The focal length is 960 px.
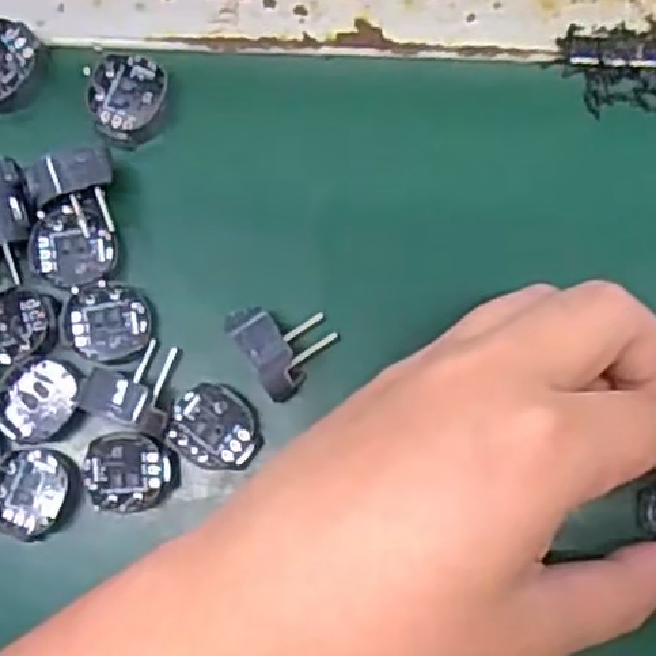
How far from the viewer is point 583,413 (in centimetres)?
23.4

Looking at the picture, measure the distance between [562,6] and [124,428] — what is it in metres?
0.191

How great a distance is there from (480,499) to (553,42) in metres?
0.161

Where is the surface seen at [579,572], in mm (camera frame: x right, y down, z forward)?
(67, 66, 264)

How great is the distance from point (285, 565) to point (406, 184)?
0.138 metres

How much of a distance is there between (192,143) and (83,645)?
164 millimetres

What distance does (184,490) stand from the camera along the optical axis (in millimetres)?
302

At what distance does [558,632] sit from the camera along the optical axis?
249 mm

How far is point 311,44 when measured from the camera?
0.321 meters

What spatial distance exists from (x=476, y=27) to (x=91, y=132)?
127mm

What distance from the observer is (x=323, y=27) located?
12.67 inches

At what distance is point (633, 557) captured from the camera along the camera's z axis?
0.277 meters

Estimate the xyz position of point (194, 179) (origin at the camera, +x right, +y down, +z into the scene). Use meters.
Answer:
(-0.044, -0.049, 0.317)

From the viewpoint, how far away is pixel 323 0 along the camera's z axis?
12.70 inches

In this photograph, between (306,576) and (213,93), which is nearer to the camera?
(306,576)

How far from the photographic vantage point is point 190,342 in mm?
312

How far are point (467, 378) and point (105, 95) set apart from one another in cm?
15.3

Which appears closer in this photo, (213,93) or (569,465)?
(569,465)

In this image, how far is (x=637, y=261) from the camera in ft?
1.027

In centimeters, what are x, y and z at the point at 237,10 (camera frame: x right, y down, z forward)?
(-3.1, -10.5, 32.3)

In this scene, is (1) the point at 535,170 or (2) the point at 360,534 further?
(1) the point at 535,170
